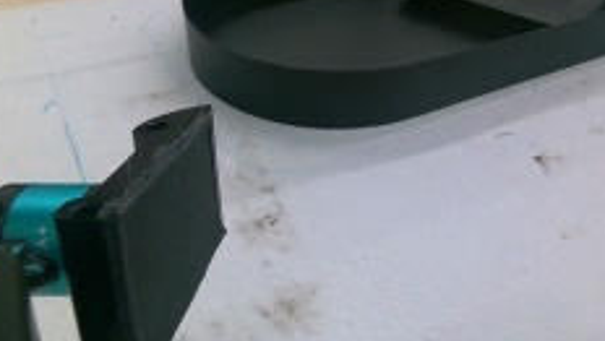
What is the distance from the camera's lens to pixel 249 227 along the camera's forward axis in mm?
212

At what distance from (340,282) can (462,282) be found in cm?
4.2

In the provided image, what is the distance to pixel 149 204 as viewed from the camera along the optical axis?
78 mm

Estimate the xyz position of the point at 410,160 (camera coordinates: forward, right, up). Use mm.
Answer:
(238, 46, 5)

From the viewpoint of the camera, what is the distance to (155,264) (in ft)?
0.265

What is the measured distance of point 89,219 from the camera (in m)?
0.071

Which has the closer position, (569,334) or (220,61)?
(569,334)

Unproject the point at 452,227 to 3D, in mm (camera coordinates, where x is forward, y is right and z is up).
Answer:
(209, 56, -21)

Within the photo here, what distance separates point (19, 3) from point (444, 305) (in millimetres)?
313

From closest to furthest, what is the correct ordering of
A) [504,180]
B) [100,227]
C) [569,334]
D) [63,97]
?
[100,227]
[569,334]
[504,180]
[63,97]

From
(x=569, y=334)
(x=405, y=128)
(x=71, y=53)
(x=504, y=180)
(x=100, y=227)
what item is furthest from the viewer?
(x=71, y=53)

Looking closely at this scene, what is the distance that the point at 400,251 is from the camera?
0.659ft

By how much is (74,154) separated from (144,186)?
0.184 meters

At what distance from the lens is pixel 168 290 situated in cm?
8.5

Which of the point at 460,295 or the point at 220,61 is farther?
the point at 220,61

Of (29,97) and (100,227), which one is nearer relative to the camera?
(100,227)

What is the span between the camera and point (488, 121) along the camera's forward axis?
0.847ft

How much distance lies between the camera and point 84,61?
30.3 centimetres

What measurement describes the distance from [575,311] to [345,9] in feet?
0.742

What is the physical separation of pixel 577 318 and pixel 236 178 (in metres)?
0.136

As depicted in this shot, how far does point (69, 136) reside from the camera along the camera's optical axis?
25.5 cm

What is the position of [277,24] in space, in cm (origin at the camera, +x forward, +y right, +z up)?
(32.5, -1.3, 8.4)

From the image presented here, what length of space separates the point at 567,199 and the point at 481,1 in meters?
0.167
